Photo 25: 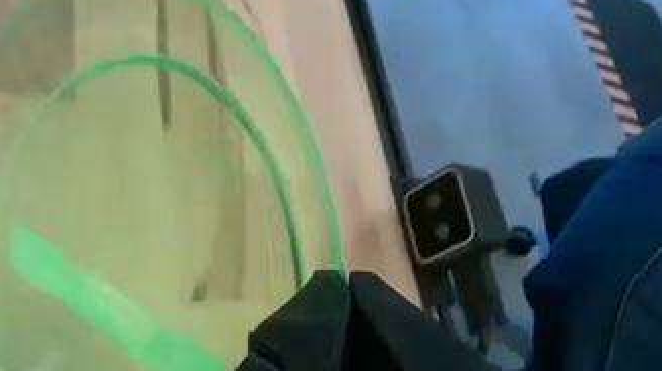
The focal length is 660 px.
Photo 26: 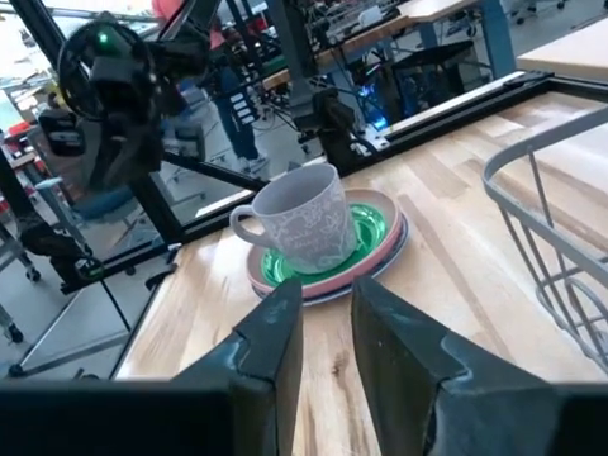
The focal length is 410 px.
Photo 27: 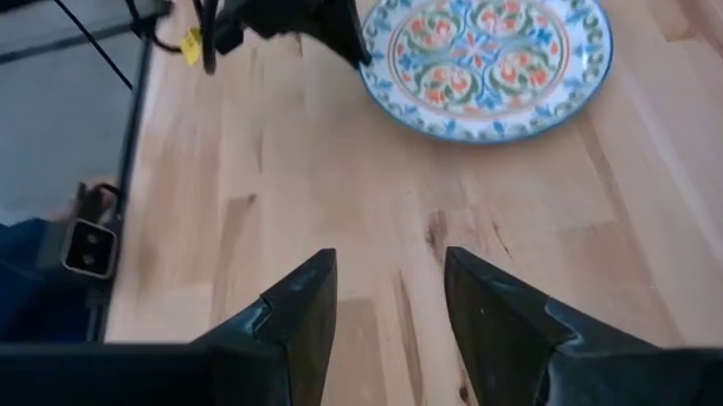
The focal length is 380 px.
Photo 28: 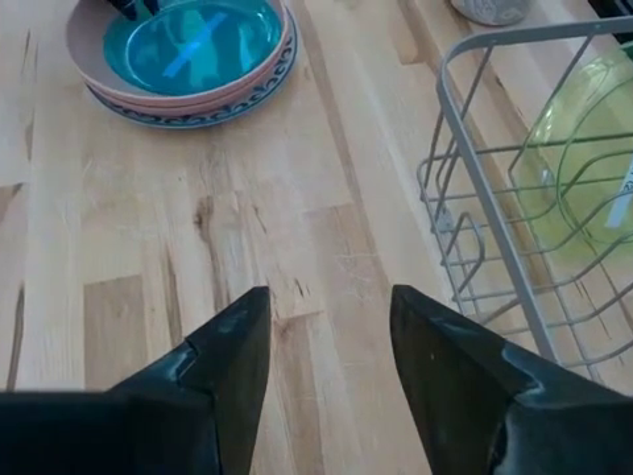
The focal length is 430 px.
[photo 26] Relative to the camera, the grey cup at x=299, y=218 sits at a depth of 41.7 cm.
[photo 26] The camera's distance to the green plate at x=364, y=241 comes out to 47.8 cm.
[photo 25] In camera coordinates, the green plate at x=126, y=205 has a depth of 30.3 cm.
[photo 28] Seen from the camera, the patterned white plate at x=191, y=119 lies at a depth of 36.3 cm.
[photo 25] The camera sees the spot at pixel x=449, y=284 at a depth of 36.4 cm.
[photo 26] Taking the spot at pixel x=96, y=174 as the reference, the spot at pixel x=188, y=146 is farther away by 8.1 cm.
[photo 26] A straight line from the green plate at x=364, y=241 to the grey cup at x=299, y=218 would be 9.9 cm long.
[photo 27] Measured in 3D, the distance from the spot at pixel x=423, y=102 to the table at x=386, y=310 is 17.4 cm.
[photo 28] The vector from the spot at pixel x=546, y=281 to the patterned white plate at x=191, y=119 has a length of 31.4 cm.
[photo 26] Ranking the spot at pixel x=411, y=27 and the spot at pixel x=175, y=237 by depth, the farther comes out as the spot at pixel x=411, y=27.
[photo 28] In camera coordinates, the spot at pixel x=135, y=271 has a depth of 32.2 cm.
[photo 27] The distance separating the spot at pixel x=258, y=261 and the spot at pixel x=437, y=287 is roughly 14.4 cm.
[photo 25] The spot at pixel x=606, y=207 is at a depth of 70.3 cm.
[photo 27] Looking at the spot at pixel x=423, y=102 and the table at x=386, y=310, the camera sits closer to the table at x=386, y=310.
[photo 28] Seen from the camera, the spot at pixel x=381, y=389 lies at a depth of 29.8 cm.
